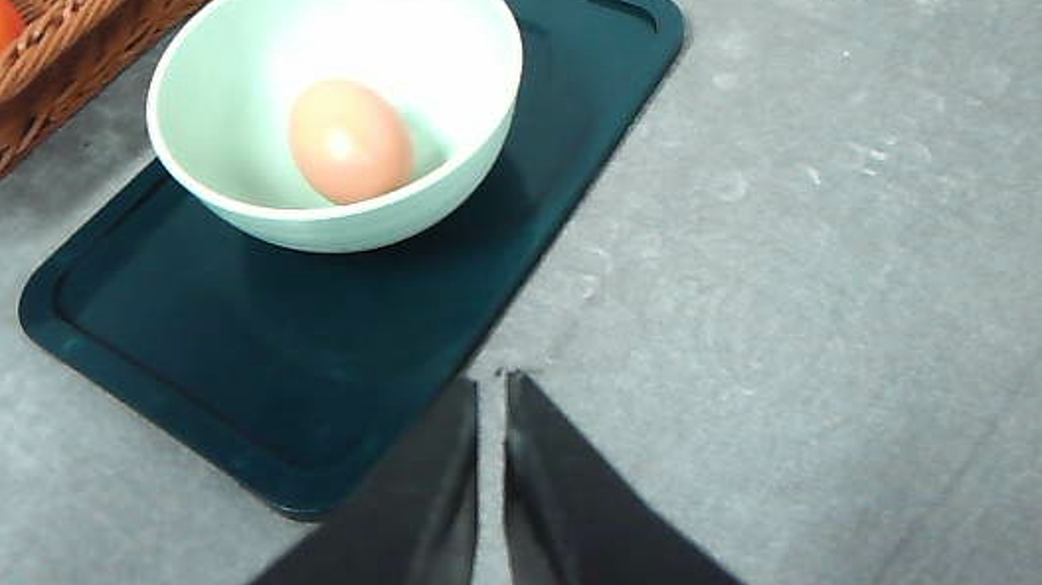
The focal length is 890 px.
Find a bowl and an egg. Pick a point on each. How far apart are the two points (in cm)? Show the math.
Bowl: at (408, 24), depth ~ 35.8 cm
Egg: at (347, 137), depth ~ 32.7 cm
Difference in the image plane ~ 5.1 cm
Depth difference = 35.8 - 32.7 = 3.1 cm
Straight-line distance = sqrt(difference in the image plane**2 + depth difference**2) = sqrt(5.1**2 + 3.1**2) = 6.0 cm
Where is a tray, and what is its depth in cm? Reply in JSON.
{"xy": [285, 360], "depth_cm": 31.3}
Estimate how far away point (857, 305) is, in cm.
31.1
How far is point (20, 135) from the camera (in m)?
0.38
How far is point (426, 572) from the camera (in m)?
0.08
